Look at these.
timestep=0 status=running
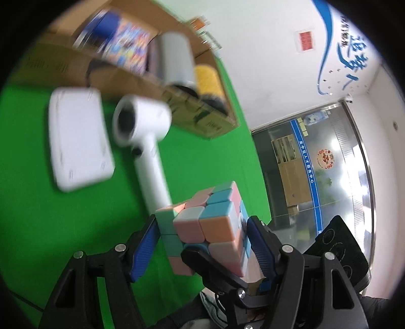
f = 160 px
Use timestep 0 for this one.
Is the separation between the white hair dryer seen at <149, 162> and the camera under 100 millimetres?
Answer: No.
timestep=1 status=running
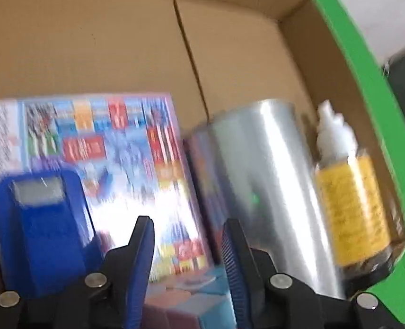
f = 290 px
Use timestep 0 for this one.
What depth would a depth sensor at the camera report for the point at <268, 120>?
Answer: 2226 millimetres.
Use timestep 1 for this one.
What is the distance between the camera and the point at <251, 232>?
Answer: 168 millimetres.
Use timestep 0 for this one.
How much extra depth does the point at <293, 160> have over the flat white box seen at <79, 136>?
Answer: 2030 millimetres.
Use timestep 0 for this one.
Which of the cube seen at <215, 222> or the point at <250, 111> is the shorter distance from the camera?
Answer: The cube seen at <215, 222>.
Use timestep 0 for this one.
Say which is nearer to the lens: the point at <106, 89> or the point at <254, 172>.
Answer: The point at <106, 89>.
